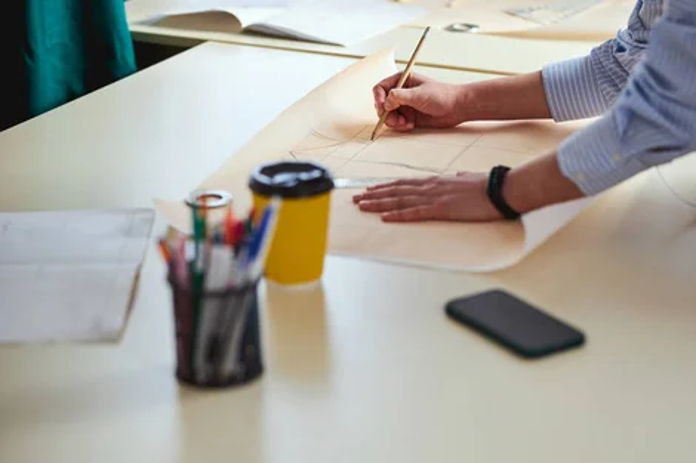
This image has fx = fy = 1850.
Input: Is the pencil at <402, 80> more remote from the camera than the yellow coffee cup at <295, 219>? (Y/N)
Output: Y
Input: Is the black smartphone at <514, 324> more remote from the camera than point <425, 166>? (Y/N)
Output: N
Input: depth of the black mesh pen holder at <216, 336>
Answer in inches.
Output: 64.3 inches
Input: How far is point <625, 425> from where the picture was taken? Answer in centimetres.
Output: 160.8 centimetres
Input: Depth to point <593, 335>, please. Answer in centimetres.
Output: 175.0 centimetres
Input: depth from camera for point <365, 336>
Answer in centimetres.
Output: 174.5 centimetres
